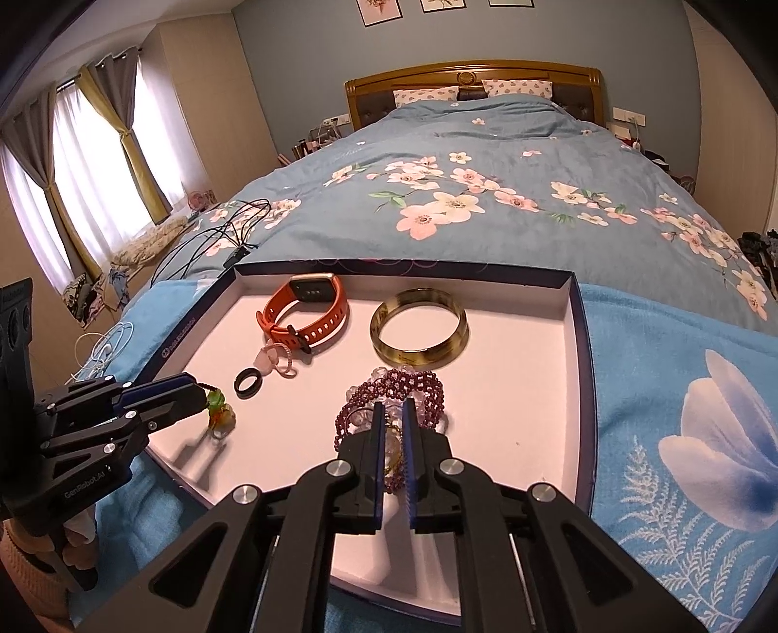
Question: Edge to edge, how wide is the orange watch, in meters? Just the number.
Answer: 0.065

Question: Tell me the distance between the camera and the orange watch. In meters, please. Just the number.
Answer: 0.224

